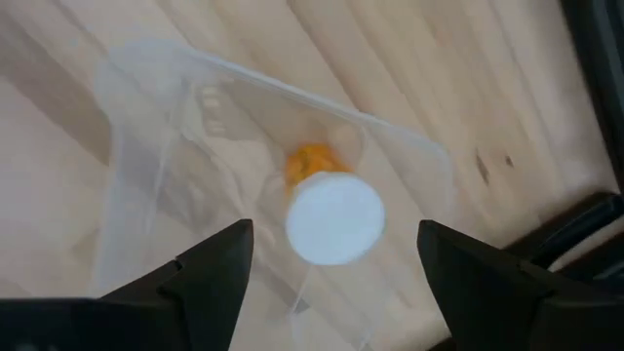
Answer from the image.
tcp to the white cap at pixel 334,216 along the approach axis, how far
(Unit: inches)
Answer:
~1.6 inches
